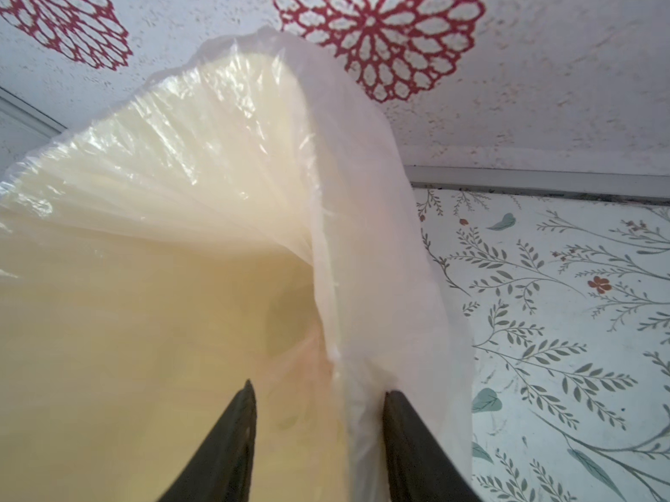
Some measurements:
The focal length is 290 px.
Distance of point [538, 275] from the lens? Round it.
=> About 11 in.
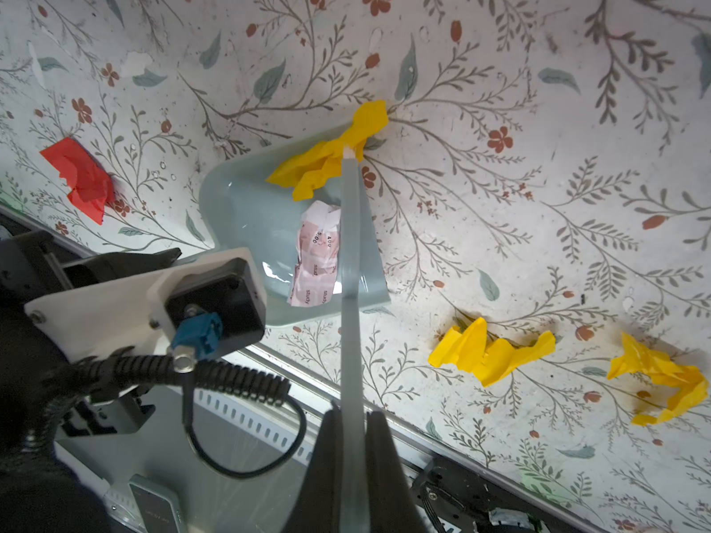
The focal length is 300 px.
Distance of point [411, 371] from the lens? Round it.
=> About 11 in.
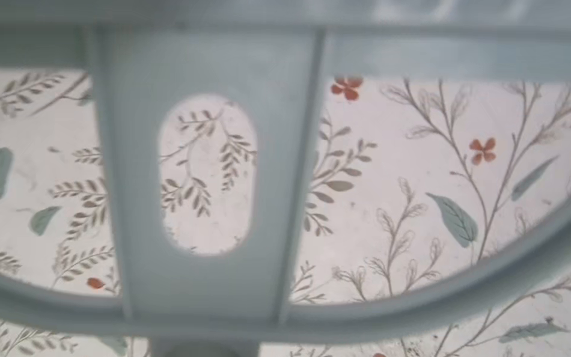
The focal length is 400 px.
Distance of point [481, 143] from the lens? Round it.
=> About 10 in.
